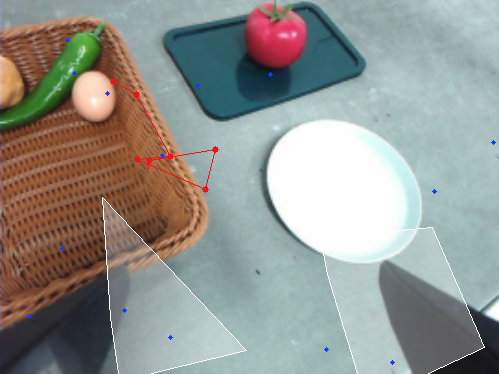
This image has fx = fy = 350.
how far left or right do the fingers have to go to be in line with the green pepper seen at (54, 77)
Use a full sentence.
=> The horizontal offset in the image from the tool tip to the green pepper seen at (54, 77) is 0.214 m to the left.
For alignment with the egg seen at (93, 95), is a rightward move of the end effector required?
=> No.
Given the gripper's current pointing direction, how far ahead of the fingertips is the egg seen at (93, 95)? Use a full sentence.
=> Moving straight along its axis, the tool tip reaches the level of the egg seen at (93, 95) after 0.275 m.
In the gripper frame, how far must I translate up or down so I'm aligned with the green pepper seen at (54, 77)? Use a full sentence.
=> Seen from the wrist camera, the green pepper seen at (54, 77) sits off the gripper axis vertically, at 0.048 m up.
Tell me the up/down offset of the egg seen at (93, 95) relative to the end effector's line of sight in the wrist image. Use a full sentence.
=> Viewed through the wrist-mounted camera, the egg seen at (93, 95) is displaced vertically from the gripper's boresight by 0.031 m up.
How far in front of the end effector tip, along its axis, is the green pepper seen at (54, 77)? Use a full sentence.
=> The along-axis distance from the fingertips to the green pepper seen at (54, 77) works out to 0.288 m.
